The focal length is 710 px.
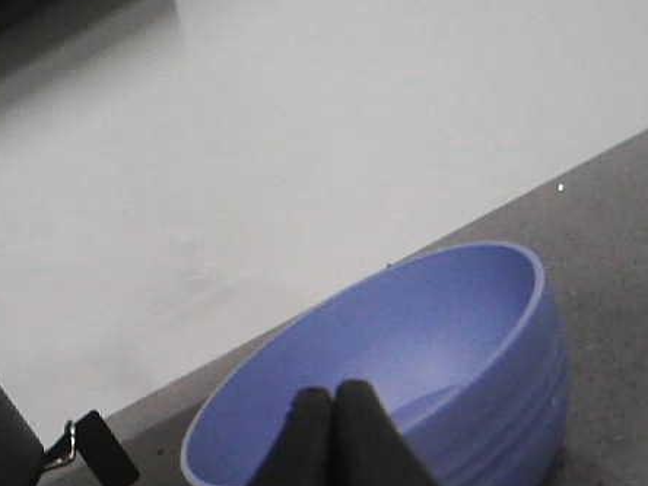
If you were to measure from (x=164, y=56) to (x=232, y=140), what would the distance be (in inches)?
3.26

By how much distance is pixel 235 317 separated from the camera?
611 mm

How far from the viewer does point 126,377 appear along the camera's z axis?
619mm

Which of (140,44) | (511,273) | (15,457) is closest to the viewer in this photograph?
(511,273)

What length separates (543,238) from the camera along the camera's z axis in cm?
46.5

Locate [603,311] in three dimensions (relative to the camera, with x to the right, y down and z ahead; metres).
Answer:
(0.136, 0.033, 0.345)

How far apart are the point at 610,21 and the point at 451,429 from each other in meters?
0.473

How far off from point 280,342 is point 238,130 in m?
0.287

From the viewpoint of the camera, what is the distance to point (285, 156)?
582 mm

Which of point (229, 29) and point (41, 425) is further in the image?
point (41, 425)

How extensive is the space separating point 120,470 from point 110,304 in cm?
21.3

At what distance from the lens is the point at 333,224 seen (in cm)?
59.6

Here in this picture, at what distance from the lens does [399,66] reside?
22.45 inches

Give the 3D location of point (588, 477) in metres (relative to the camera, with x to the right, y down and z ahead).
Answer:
(0.092, 0.082, 0.249)

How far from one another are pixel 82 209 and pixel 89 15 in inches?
5.94

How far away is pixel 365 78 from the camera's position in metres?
0.571

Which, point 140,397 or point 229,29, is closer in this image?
point 229,29

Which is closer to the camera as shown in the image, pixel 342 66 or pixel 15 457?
pixel 15 457

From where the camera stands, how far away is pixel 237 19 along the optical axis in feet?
1.828

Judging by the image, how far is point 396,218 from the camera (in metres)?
0.597

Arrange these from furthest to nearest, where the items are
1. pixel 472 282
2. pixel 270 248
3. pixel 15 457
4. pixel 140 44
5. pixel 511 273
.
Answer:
1. pixel 270 248
2. pixel 140 44
3. pixel 15 457
4. pixel 472 282
5. pixel 511 273

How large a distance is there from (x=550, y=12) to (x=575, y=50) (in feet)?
0.119

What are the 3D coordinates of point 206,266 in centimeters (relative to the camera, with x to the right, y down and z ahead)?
(-9.8, 2.0, 59.9)
